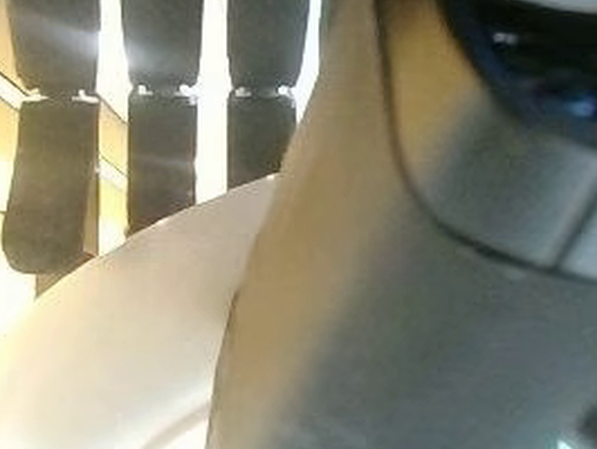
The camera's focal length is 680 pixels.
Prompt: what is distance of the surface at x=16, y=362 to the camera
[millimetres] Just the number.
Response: 111

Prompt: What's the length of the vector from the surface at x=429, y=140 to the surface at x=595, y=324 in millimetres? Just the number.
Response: 23

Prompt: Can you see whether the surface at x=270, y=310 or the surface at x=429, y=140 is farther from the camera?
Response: surface at x=270, y=310

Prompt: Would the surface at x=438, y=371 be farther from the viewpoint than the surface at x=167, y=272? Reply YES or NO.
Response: NO

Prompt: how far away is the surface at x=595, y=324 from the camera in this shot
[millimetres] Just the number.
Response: 65

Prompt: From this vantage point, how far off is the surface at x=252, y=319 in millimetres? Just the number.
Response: 87

